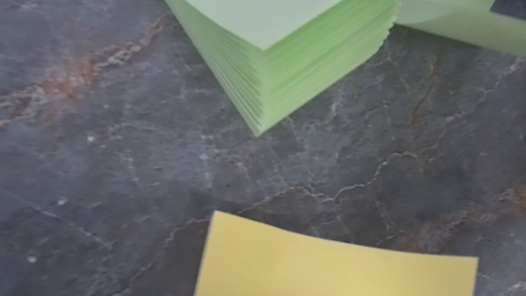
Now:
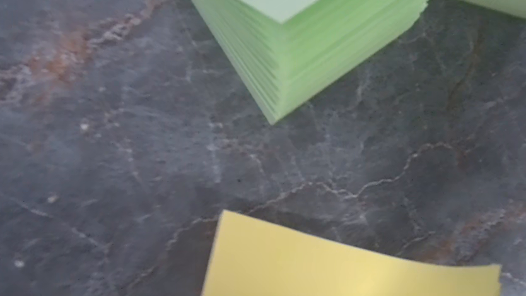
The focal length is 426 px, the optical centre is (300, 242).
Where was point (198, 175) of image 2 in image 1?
[192, 181]
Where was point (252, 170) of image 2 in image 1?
[240, 176]
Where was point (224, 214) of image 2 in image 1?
[215, 215]
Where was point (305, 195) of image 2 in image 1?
[287, 199]
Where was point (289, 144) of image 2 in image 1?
[272, 153]
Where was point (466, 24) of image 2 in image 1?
[426, 50]
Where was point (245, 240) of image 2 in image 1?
[234, 238]
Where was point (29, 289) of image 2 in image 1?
[40, 282]
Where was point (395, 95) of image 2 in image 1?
[365, 111]
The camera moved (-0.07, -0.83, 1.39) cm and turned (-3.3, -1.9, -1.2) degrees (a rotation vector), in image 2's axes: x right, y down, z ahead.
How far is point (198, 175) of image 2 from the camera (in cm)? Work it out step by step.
In image 1: (192, 181)
Lens distortion: small
With the camera's turn undone = (192, 181) rotated by (3.3, 1.9, 1.2) degrees = (207, 154)
Disparity in y = 154 - 175 = -21 px
Pixels from centre = 154 - 242 = -88 px
Depth = (focal length · move down - pixels from centre · move ahead) / disparity = (426 · (-0.83) - (-88) · 1.39) / (-21) = (-353.58 - (-122.32)) / (-21) = -231.26 / (-21) = 11.0 cm
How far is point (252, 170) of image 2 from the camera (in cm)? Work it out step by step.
In image 1: (240, 176)
Lens distortion: small
With the camera's turn undone = (240, 176) rotated by (3.3, 1.9, 1.2) degrees = (255, 150)
Disparity in y = 150 - 170 = -20 px
Pixels from centre = 150 - 242 = -92 px
Depth = (focal length · move down - pixels from centre · move ahead) / disparity = (426 · (-0.83) - (-92) · 1.39) / (-20) = (-353.58 - (-127.88)) / (-20) = -225.7 / (-20) = 11.3 cm
